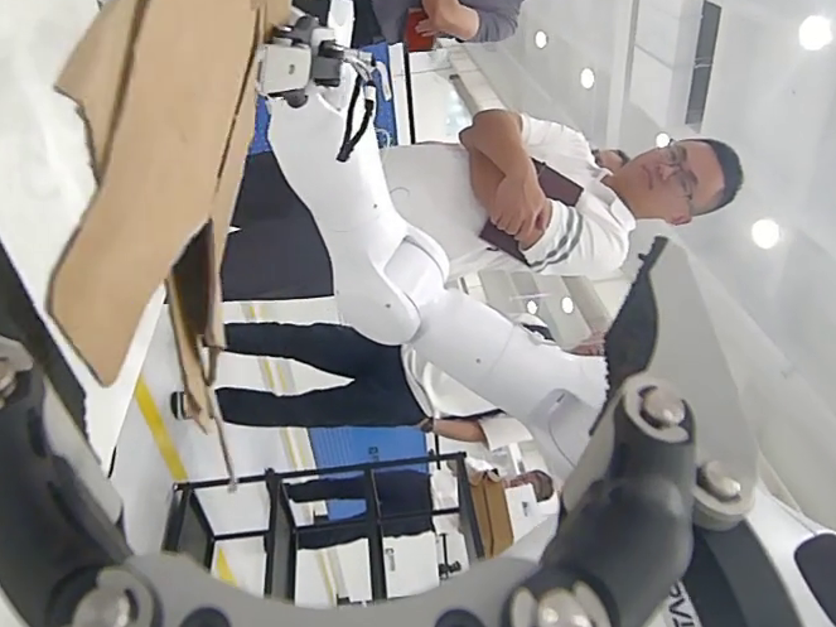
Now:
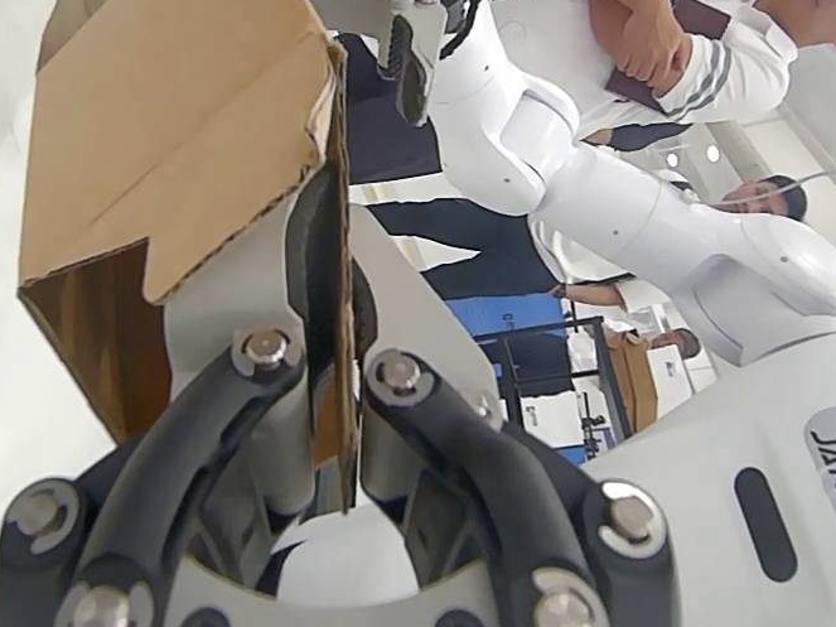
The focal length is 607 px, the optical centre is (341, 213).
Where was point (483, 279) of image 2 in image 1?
[354, 408]
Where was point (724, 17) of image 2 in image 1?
[578, 188]
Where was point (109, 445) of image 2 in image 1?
out of view
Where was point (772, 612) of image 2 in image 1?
out of view
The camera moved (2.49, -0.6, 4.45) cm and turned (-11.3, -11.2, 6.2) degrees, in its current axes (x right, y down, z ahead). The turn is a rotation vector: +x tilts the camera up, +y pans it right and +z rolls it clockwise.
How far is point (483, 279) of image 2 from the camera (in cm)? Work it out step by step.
Same point in image 1: (354, 408)
Lens distortion: small
Corrected for the turn = (354, 408) rotated by (11.3, 11.2, -6.2) degrees = (486, 277)
Shift in x = 486 - 483 = 3 px, too small to triangulate
Estimated depth ≈ 227.2 cm
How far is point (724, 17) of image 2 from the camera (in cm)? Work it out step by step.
Same point in image 1: (578, 188)
Lens distortion: too large to triangulate
Estimated depth ≈ 102.6 cm
